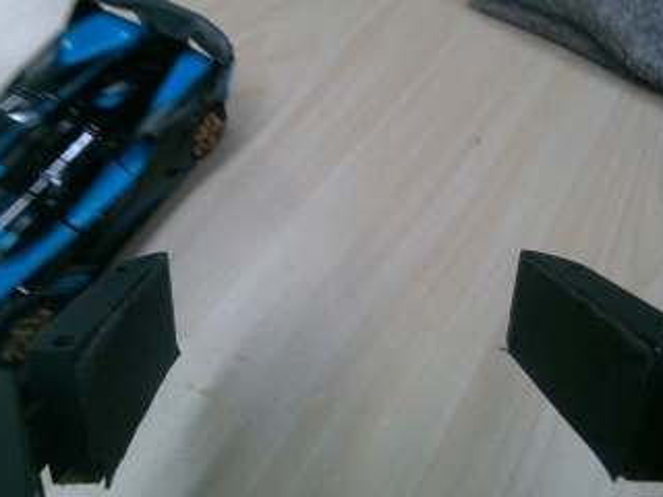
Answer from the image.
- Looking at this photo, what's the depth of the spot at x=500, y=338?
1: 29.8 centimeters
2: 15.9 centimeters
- 2
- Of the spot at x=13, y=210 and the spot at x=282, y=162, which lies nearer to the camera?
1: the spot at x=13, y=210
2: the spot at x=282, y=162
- 1
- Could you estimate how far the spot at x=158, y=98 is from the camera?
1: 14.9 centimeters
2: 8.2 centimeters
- 1
